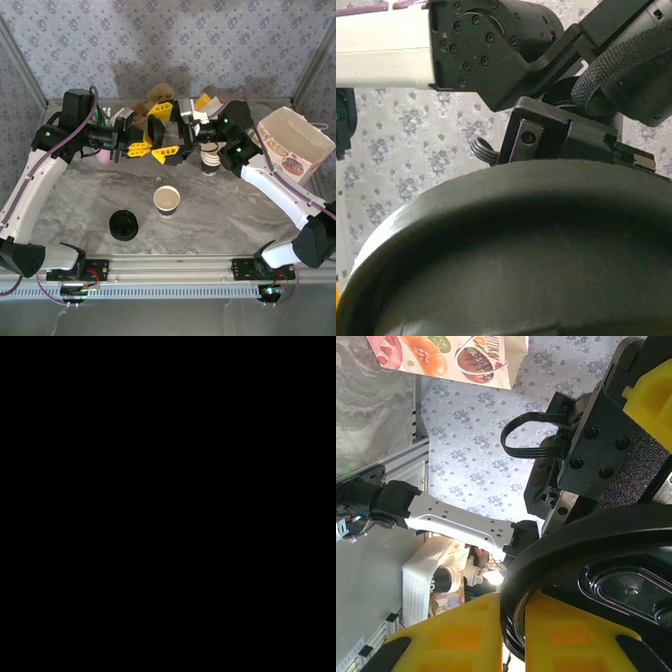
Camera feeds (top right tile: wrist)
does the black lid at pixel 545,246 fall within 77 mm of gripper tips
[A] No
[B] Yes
B
